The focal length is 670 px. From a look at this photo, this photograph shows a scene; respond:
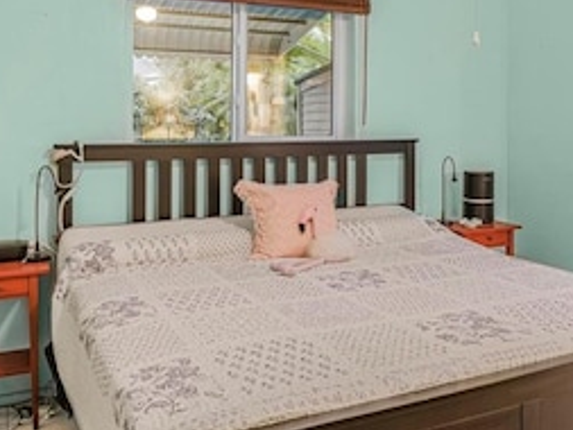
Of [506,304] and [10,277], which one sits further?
[10,277]

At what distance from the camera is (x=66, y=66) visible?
3.35m

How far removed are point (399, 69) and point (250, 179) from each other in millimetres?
1211

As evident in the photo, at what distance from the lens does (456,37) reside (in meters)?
4.22

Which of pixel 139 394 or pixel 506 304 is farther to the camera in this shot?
pixel 506 304

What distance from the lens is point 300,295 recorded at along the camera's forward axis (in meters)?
2.64

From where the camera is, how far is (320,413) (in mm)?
1684

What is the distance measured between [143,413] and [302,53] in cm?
270

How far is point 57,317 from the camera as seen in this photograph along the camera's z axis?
9.99ft

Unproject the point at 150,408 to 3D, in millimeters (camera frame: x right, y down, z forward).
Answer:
(-316, 449, 1733)

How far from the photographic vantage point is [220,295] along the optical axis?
265 cm

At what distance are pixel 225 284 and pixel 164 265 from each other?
43 centimetres

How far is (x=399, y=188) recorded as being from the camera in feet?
13.7

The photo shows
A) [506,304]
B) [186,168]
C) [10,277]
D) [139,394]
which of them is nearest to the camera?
[139,394]

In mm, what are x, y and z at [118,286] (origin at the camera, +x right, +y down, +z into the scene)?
(-648, 261, 2792)

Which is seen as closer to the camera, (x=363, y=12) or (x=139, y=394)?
(x=139, y=394)

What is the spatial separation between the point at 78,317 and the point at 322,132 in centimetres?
196

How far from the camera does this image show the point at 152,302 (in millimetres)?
2568

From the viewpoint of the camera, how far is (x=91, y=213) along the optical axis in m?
3.47

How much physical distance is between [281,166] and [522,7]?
6.55 ft

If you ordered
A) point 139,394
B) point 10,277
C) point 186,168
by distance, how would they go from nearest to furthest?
point 139,394 < point 10,277 < point 186,168

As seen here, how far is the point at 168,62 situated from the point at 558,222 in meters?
2.55

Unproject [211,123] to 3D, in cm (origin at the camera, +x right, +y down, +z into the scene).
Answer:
(-41, -53, 378)
